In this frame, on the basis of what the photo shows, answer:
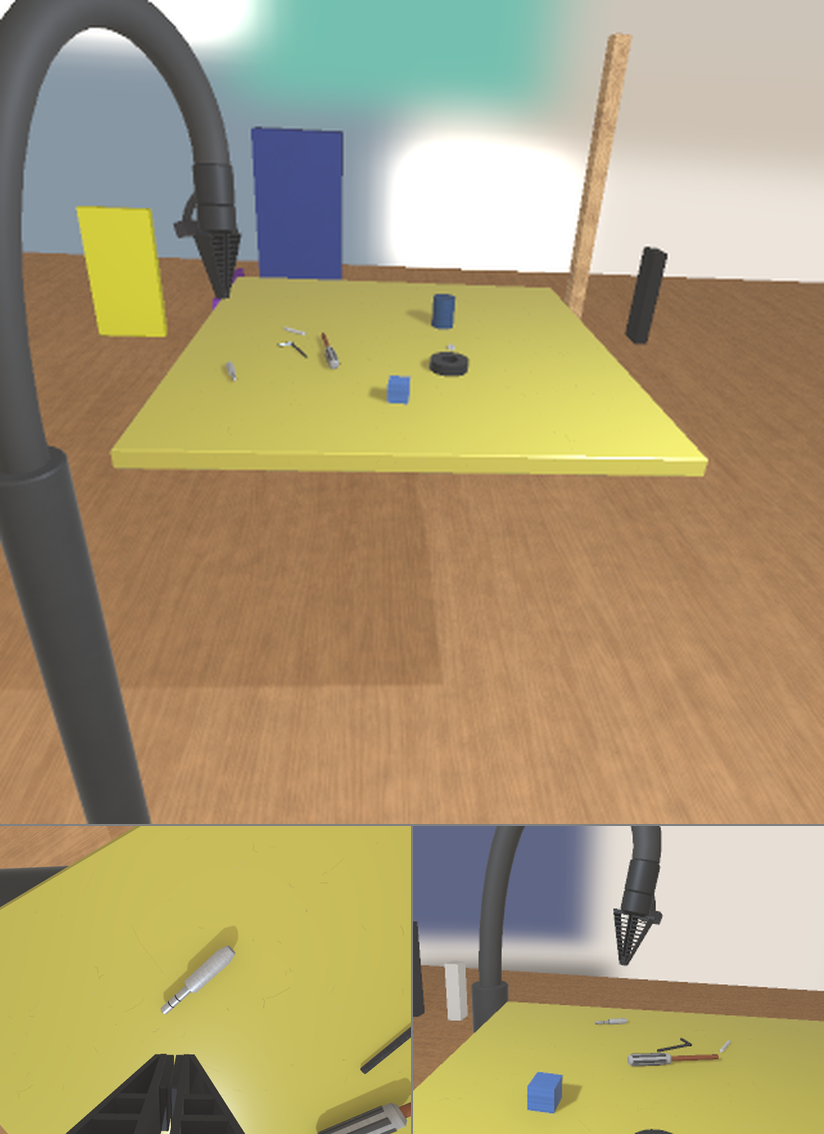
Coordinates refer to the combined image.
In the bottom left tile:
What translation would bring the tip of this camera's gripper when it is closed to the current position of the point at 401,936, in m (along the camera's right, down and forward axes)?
(0.134, -0.059, 0.096)

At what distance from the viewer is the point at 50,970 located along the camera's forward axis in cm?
24.0

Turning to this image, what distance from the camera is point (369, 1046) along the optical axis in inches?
9.07

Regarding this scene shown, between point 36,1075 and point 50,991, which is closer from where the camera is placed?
point 50,991

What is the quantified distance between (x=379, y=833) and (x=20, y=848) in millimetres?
1298

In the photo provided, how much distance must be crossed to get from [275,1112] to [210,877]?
19.5 centimetres

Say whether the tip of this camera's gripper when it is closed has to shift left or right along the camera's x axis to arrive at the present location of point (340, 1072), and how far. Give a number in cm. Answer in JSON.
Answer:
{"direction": "right", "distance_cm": 11.3}

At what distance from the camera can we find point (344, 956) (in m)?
0.21

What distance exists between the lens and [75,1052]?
0.27 meters

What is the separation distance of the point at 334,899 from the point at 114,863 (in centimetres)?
14.3

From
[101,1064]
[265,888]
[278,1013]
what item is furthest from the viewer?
[101,1064]

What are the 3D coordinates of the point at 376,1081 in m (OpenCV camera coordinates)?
(0.131, 0.078, 0.240)

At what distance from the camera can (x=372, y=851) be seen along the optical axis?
0.606 feet

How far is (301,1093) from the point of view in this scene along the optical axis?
25.2 centimetres

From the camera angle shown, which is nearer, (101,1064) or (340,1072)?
(340,1072)

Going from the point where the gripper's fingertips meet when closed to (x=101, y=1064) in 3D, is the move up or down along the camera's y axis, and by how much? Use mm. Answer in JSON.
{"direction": "down", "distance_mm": 40}

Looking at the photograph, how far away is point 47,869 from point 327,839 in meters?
0.57

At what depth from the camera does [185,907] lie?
21.0 cm

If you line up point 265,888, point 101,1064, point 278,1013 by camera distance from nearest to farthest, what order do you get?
point 265,888
point 278,1013
point 101,1064

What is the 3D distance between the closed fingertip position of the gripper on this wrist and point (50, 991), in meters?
0.18

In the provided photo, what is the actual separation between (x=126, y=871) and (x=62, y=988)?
0.10m

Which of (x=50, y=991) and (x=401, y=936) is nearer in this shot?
(x=401, y=936)

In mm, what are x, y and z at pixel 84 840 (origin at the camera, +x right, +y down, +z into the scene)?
(-424, -492, 1107)

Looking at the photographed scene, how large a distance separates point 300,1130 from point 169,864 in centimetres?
23.6

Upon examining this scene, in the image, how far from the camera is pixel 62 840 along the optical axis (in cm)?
111.6

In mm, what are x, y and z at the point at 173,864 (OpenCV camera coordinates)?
(-20, -74, 201)

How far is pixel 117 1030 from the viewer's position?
0.25m
